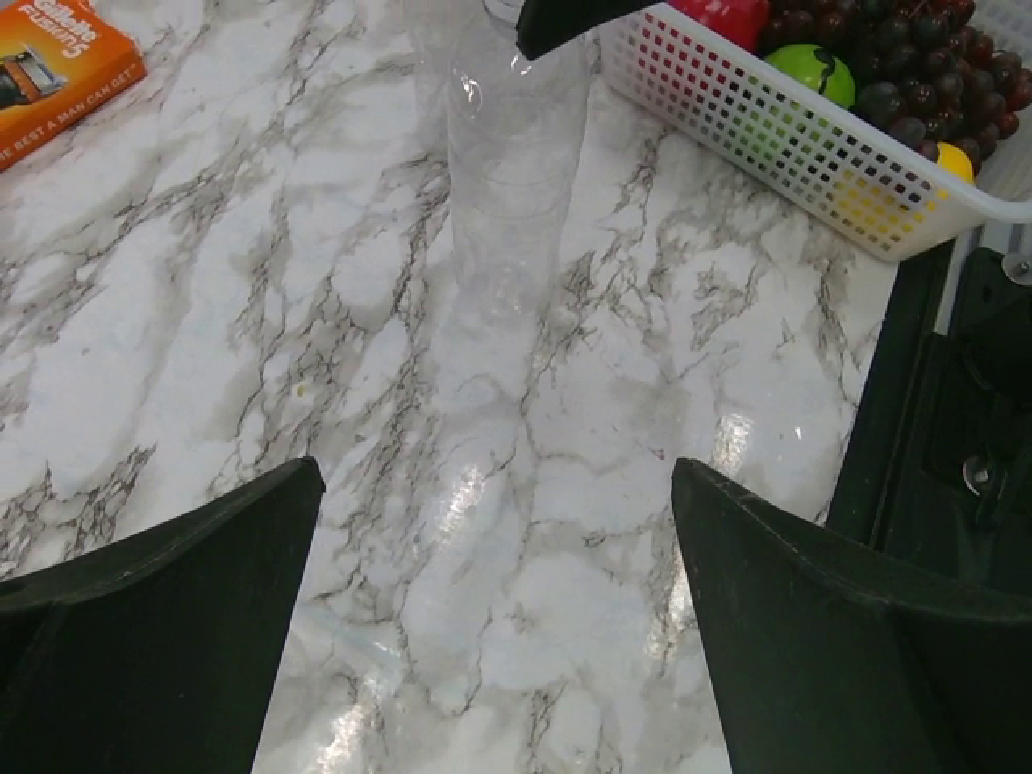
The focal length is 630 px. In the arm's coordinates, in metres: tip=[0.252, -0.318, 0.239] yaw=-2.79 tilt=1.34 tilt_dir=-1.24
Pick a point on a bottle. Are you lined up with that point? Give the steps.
Bottle: at (518, 112)
Going straight down, the gripper lands at: (479, 609)
Offset right in the image ≈ 0.010 m
Offset up in the image ≈ 0.171 m
Image right, in the arm's axes = (cos(yaw), sin(yaw)) = (cos(-2.79), sin(-2.79)) = (-0.939, -0.344)
Image up, in the arm's axes = (-sin(yaw), cos(yaw)) = (0.344, -0.939)
Move = offset right · image right + offset up · image up = 0.010 · (-0.939, -0.344) + 0.171 · (0.344, -0.939) = (0.049, -0.164) m
Target = tip + move = (0.252, -0.318) + (0.049, -0.164) = (0.301, -0.482) m
Length of the move = √(0.049² + (-0.164)²) = 0.171 m
Lined up (within 0.02 m)? 0.171 ≥ 0.02, so no
